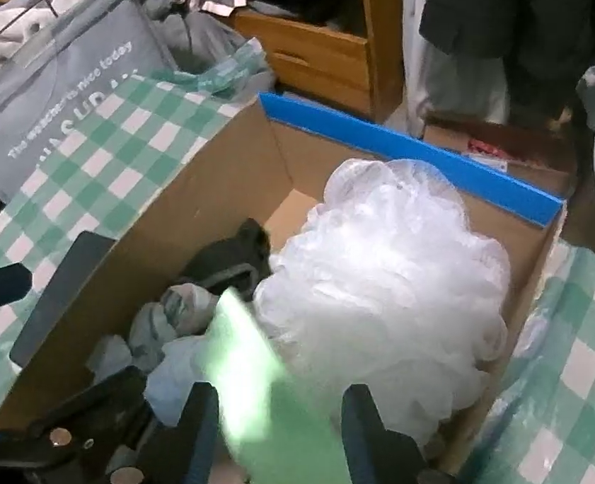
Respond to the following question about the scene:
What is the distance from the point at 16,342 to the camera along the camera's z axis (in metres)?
0.366

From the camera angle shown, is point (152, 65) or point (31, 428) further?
point (152, 65)

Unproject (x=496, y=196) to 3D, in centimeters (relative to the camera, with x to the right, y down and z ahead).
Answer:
(11.6, -2.9, 23.6)

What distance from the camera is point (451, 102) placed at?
2.332 ft

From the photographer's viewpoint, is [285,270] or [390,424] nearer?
[390,424]

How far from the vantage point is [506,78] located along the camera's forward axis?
0.700 m

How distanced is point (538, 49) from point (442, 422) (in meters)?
0.461

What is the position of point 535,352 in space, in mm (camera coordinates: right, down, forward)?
(164, 71, 259)

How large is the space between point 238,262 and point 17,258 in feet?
1.006

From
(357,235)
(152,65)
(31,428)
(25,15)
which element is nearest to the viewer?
(31,428)

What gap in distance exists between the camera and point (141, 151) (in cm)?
47.1

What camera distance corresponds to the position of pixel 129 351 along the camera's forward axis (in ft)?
0.863

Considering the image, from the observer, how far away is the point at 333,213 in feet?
0.754

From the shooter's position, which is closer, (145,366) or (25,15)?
(145,366)

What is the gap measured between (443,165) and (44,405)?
0.298 m

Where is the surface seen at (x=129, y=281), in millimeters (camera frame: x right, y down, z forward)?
(-112, 25, 275)

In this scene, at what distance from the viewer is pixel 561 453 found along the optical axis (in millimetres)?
229

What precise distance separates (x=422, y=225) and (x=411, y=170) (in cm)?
3.1

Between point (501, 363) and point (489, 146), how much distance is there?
61.2cm

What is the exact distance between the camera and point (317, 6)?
3.122ft

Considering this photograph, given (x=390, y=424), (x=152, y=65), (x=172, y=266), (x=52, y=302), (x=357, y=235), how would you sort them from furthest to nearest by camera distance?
(x=152, y=65)
(x=52, y=302)
(x=172, y=266)
(x=357, y=235)
(x=390, y=424)

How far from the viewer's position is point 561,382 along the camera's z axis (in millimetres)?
248

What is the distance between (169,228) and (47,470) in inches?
8.15
